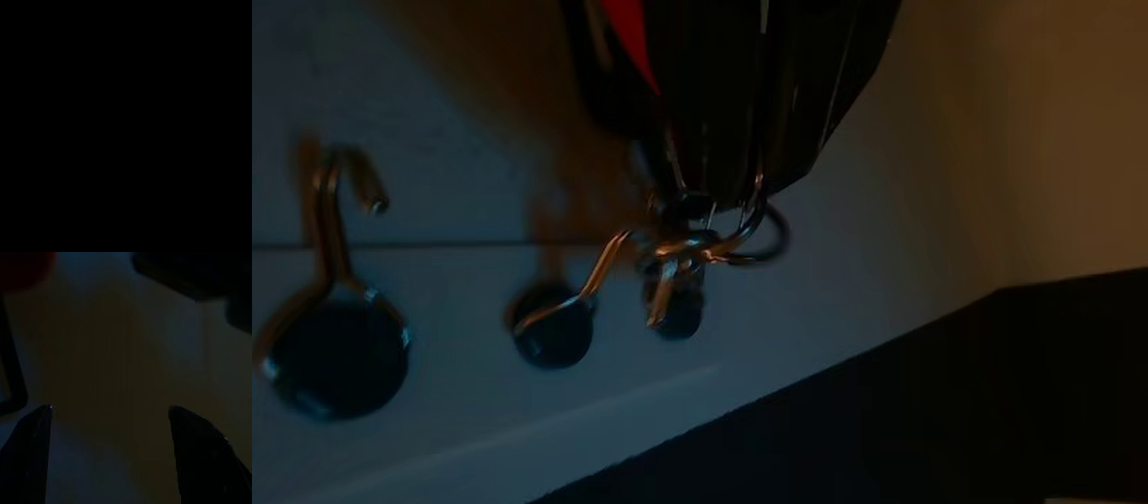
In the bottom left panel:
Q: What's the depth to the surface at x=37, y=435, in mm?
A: Maybe 88 mm.
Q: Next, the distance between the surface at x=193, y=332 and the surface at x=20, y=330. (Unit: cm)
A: 12.8 cm or so.
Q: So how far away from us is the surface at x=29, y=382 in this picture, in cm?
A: That's 19.9 cm.
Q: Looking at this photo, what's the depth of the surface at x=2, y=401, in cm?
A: Somewhere near 19.3 cm.
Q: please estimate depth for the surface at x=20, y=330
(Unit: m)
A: Maybe 0.187 m.
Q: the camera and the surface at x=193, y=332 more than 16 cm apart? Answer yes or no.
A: yes
